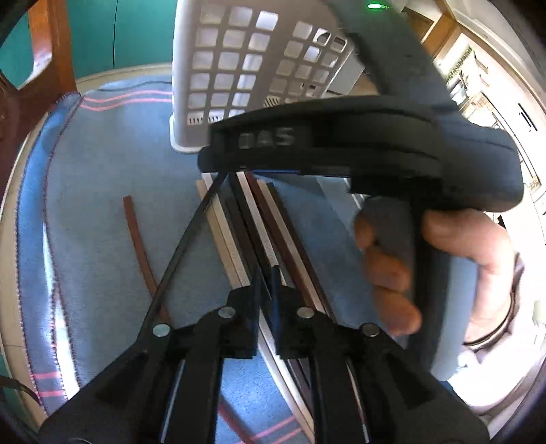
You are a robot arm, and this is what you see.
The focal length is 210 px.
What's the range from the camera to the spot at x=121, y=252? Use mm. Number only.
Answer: 111
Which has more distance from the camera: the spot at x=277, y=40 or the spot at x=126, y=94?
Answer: spot at x=126, y=94
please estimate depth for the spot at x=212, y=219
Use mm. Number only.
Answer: 141
